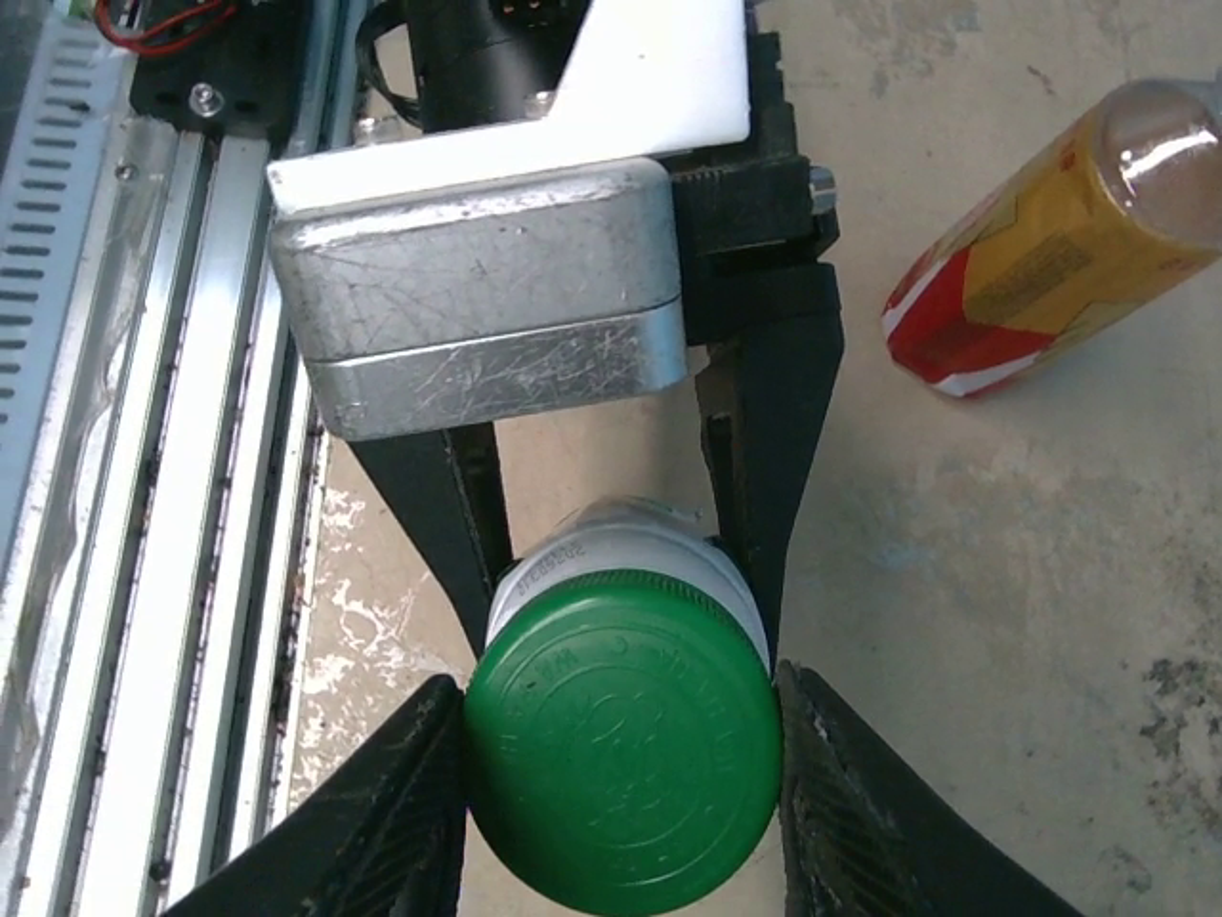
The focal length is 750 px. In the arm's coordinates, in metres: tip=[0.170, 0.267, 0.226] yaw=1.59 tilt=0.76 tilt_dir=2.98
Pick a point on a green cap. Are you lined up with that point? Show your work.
Green cap: at (625, 725)
Spot straight below the gripper: (622, 709)
Error right in the picture ≈ -0.001 m
Error up in the picture ≈ -0.001 m
Picture right, in the arm's axes = (cos(yaw), sin(yaw)) = (cos(1.59), sin(1.59)) = (-0.019, 1.000)
Picture up, in the arm's axes = (-sin(yaw), cos(yaw)) = (-1.000, -0.019)
Move = error right × picture right + error up × picture up = -0.001 × (-0.019, 1.000) + (-0.001) × (-1.000, -0.019) = (0.001, -0.001) m
New position = tip + move = (0.170, 0.267) + (0.001, -0.001) = (0.171, 0.266) m
Length of the move = √(0.001² + (-0.001)²) = 0.001 m
Lined up (within 0.02 m)? 0.001 < 0.02, so yes
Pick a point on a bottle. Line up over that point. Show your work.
Bottle: at (1110, 218)
Spot straight below the gripper: (622, 709)
Error right in the picture ≈ 0.176 m
Error up in the picture ≈ 0.143 m
Picture right, in the arm's axes = (cos(yaw), sin(yaw)) = (cos(1.59), sin(1.59)) = (-0.019, 1.000)
Picture up, in the arm's axes = (-sin(yaw), cos(yaw)) = (-1.000, -0.019)
Move = error right × picture right + error up × picture up = 0.176 × (-0.019, 1.000) + 0.143 × (-1.000, -0.019) = (-0.146, 0.173) m
New position = tip + move = (0.170, 0.267) + (-0.146, 0.173) = (0.024, 0.440) m
Length of the move = √((-0.146)² + 0.173²) = 0.226 m
Already lined up (within 0.02 m)? 0.226 ≥ 0.02, so no
